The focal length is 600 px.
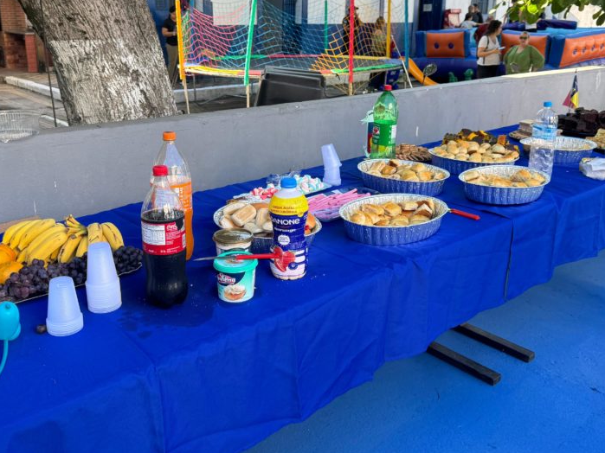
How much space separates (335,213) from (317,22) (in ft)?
39.2

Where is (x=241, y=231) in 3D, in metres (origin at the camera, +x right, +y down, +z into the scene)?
(-0.20, 0.01, 1.91)

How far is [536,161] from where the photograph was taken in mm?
3034

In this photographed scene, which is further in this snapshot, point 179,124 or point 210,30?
point 210,30

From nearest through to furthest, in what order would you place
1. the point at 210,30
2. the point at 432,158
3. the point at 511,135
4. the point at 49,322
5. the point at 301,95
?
the point at 49,322 < the point at 432,158 < the point at 511,135 < the point at 301,95 < the point at 210,30

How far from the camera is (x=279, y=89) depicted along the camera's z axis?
541 cm

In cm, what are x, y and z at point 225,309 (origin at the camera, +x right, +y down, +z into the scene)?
(-22, 23, 169)

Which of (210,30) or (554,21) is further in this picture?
(554,21)

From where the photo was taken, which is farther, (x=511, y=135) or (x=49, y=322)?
(x=511, y=135)

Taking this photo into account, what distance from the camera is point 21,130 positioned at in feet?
9.01

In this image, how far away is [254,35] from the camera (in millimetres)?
12109

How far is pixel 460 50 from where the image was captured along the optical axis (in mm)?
12728

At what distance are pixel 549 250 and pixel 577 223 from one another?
0.27 meters

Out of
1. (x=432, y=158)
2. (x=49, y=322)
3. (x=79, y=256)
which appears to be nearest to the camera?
(x=49, y=322)

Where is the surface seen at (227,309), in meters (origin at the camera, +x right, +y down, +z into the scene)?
(-0.21, 0.23, 1.69)

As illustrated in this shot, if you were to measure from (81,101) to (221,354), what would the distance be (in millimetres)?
2710

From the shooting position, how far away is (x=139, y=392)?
1416 mm

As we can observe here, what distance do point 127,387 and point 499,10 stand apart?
19.5m

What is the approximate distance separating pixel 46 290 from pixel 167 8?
34.6ft

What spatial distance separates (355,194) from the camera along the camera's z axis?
2.57 m

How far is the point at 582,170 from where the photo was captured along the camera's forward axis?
3147mm

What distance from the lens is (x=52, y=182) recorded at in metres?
2.83

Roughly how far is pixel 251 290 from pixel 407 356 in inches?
29.2
